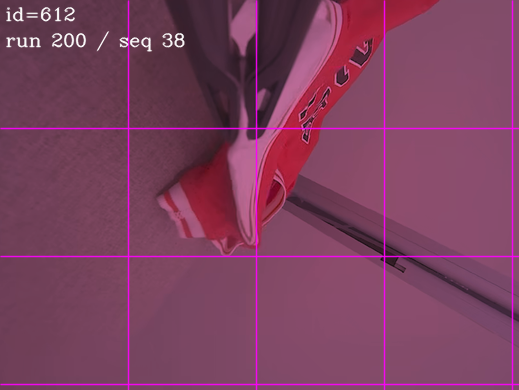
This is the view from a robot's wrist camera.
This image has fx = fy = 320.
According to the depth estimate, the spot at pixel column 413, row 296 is 44.0 cm from the camera.
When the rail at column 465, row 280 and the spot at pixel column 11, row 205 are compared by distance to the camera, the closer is the spot at pixel column 11, row 205.
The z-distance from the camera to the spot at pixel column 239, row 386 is 41.1 cm.
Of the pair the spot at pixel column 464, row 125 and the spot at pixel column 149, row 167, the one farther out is the spot at pixel column 464, row 125.
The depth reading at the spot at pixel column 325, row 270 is 47.3 cm.
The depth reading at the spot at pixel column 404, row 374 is 39.7 cm.
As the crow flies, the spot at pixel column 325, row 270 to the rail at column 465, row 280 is 18.5 cm.
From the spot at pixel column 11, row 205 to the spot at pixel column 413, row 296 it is 46.2 cm.
